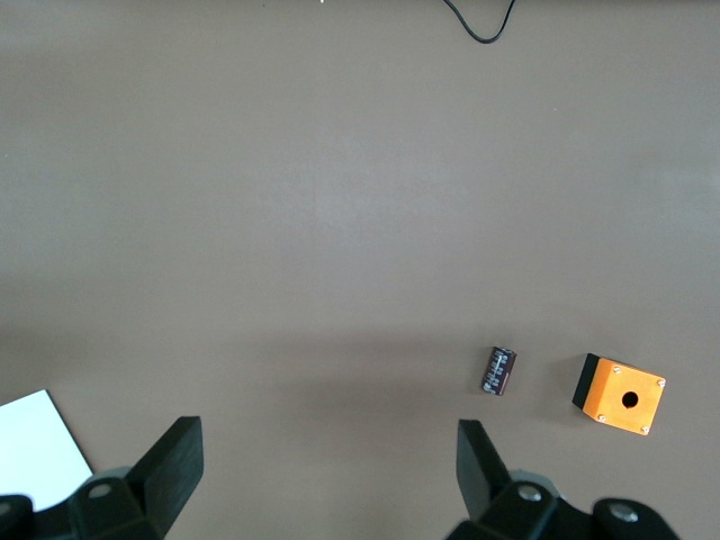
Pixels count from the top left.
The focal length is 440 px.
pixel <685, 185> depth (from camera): 0.593 m
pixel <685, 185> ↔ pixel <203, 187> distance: 0.665 m
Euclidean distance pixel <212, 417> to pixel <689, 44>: 0.834 m
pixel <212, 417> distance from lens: 0.618 m
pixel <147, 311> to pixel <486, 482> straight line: 0.600 m
